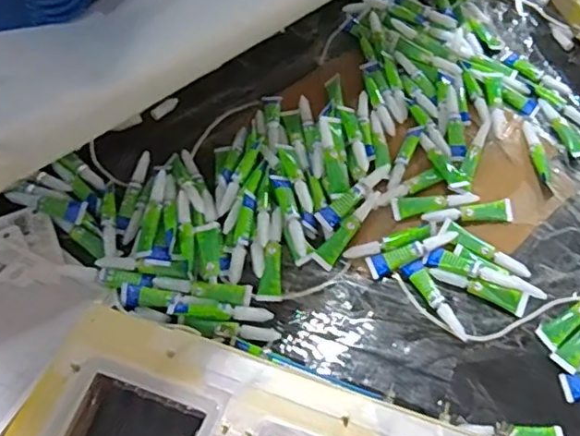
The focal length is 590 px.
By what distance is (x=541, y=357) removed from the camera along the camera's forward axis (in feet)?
1.518

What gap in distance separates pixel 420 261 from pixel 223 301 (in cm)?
16.9

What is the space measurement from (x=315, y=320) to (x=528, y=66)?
368 mm

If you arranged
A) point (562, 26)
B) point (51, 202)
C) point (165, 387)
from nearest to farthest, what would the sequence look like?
point (165, 387), point (51, 202), point (562, 26)

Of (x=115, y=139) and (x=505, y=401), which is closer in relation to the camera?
(x=505, y=401)

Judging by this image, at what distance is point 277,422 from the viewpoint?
16.34 inches

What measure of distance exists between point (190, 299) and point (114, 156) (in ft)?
0.582

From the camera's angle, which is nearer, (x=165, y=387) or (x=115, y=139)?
(x=165, y=387)

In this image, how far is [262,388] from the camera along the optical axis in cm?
42.6

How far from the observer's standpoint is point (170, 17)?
436mm

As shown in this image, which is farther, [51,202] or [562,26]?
[562,26]

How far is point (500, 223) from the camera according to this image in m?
0.515

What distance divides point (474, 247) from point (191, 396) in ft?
0.850

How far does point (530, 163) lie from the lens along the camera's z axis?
54.6 centimetres

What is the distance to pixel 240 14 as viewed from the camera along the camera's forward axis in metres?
0.455

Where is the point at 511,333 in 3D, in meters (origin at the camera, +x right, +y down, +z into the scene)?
(0.181, 0.094, 0.473)

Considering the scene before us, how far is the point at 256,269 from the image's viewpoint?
1.654ft

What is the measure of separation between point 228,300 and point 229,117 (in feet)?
0.656

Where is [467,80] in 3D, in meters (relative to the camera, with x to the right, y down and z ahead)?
(0.185, -0.142, 0.588)

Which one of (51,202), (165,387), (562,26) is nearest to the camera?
(165,387)

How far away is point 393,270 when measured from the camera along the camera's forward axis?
1.637 ft

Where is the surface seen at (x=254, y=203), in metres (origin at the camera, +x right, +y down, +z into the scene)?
(-0.030, -0.013, 0.521)

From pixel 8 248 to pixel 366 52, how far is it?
39.2 cm
